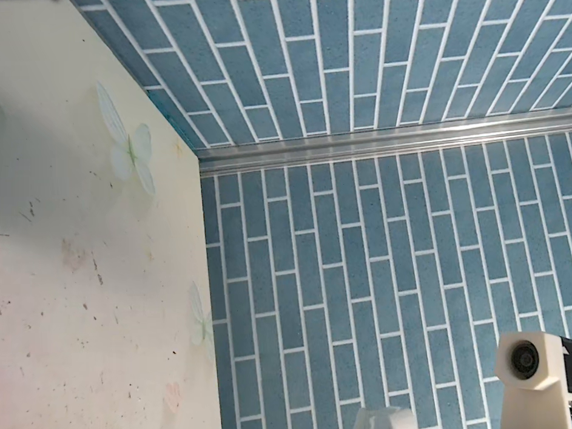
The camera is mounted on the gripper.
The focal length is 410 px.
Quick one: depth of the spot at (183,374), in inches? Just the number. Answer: 20
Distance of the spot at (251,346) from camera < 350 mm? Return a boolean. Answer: False
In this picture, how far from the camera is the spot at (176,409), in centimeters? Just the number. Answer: 48
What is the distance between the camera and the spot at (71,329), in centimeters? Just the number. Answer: 34
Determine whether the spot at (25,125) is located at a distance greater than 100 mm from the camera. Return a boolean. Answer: True
